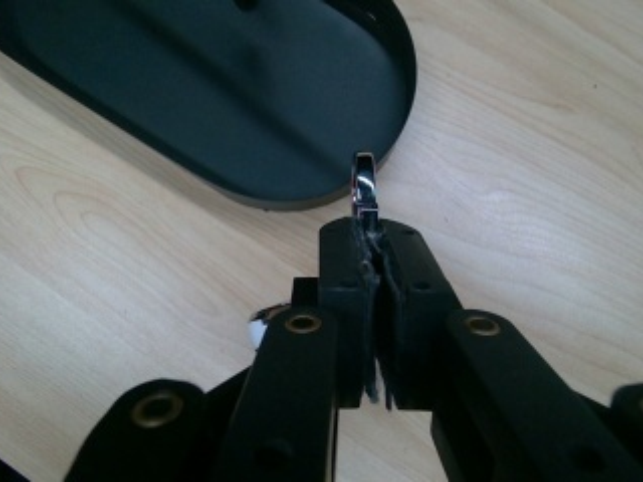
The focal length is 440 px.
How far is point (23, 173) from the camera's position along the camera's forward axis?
273 mm

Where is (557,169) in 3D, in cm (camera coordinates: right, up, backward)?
(14.8, 4.5, -26.9)

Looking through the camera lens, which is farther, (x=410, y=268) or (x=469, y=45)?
(x=469, y=45)

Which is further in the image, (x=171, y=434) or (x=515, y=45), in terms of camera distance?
(x=515, y=45)

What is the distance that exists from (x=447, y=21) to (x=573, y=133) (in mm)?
109

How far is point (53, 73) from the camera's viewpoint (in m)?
0.280

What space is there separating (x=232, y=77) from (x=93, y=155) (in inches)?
3.91

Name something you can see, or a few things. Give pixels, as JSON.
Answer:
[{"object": "small shiny metal clip", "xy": [364, 185]}]

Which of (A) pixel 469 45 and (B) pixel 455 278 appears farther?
(A) pixel 469 45

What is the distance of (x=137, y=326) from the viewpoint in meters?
0.259

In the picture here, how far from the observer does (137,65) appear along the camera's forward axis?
11.03 inches

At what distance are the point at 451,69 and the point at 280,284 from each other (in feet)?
0.574

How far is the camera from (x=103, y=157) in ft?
0.897

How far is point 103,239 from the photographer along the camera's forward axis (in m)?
0.266

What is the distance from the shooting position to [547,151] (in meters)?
0.270

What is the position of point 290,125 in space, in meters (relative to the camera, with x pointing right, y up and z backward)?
(-0.019, 0.072, -0.273)

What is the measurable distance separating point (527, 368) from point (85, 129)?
29.2 cm

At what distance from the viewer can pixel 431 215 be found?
0.870 feet
